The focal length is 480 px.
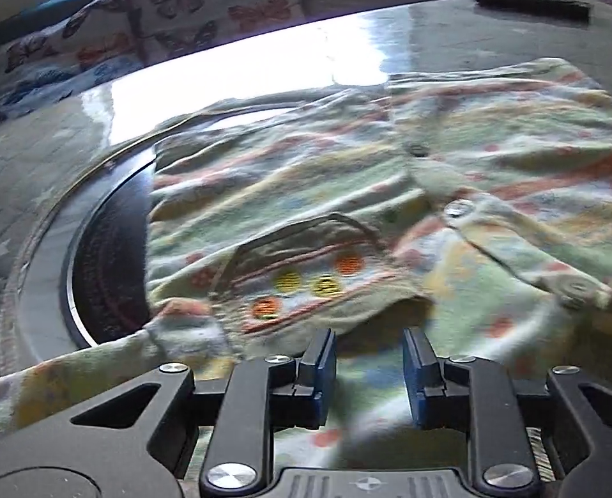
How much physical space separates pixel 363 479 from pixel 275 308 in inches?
5.54

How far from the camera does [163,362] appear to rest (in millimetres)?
178

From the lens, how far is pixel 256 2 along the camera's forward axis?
155.2cm

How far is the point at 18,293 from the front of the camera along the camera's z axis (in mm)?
244

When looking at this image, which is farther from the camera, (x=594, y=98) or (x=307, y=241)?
(x=594, y=98)

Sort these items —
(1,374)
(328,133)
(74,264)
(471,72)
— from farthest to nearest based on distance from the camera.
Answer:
(471,72)
(328,133)
(74,264)
(1,374)

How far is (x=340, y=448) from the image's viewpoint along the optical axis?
0.143 metres

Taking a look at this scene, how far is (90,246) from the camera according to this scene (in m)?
0.269

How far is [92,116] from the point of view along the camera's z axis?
16.89 inches

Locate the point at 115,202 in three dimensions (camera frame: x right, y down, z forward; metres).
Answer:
(-0.129, -0.029, 0.300)

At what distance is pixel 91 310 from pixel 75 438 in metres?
0.174

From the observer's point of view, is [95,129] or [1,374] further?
[95,129]

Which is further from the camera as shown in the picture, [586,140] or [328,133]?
[328,133]

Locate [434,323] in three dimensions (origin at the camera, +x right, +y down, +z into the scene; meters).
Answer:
(0.049, 0.029, 0.175)

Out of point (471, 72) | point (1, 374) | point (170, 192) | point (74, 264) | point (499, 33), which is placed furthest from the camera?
point (499, 33)

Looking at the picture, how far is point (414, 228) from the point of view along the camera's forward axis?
0.228 meters

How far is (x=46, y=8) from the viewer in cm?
141.6

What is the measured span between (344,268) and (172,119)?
238mm

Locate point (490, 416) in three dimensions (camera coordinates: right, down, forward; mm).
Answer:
(32, 31, 77)

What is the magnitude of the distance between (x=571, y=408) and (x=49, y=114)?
1.801ft

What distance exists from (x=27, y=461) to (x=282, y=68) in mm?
423

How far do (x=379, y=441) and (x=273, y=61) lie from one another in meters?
0.406

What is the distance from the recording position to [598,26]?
0.460 m
